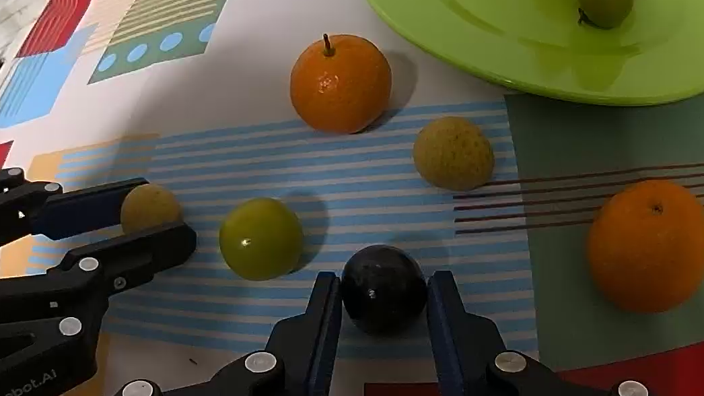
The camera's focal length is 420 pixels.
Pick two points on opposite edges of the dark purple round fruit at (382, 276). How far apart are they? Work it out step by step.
Real span ≈ 2.6 cm
Edges: (381, 245), (386, 335)
Span in the image = √((386 − 381)² + (335 − 245)²) = 90 px
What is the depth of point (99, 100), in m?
0.22
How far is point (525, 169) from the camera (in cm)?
14.7
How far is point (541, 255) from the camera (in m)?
0.13
